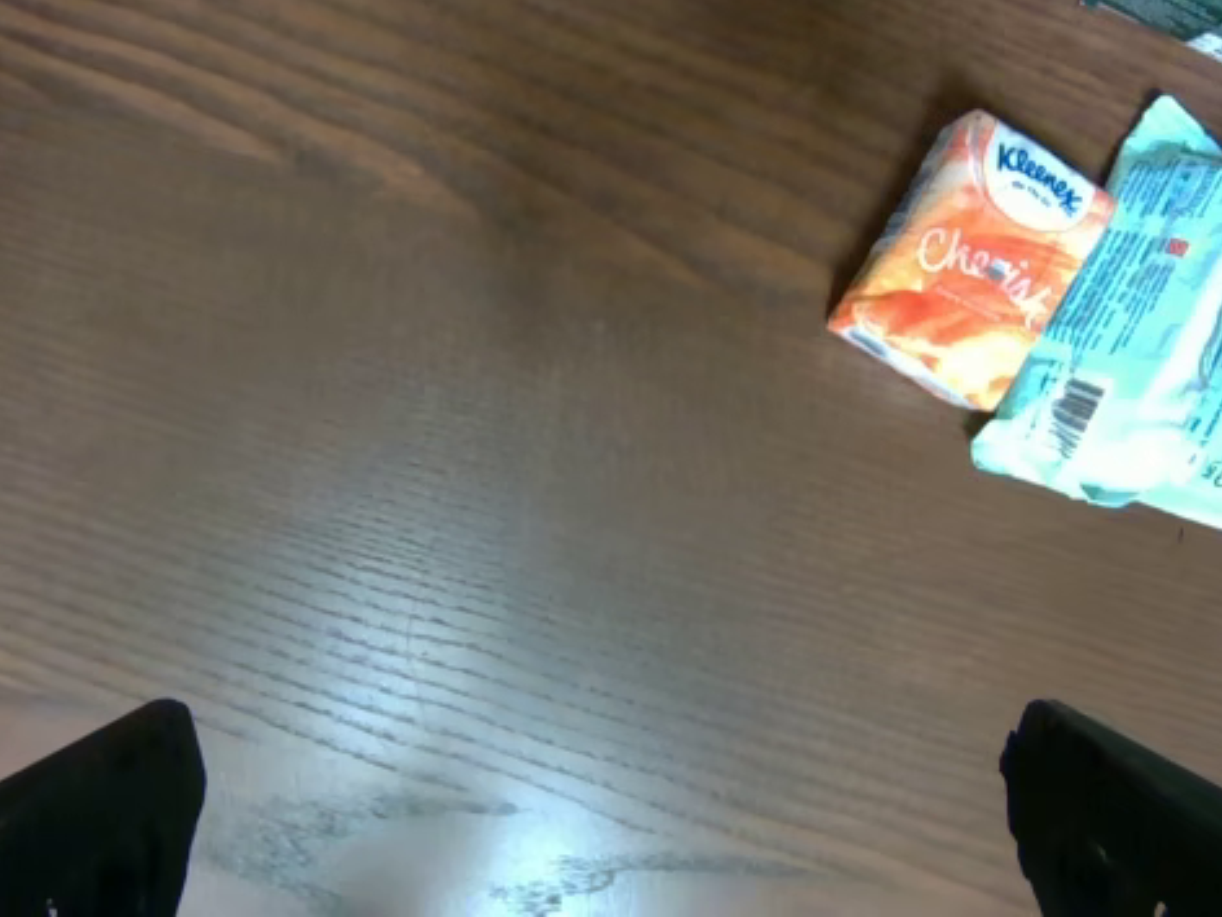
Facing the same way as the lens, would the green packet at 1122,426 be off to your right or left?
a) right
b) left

a

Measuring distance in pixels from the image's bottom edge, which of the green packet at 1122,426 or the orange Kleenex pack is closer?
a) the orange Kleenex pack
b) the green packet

b

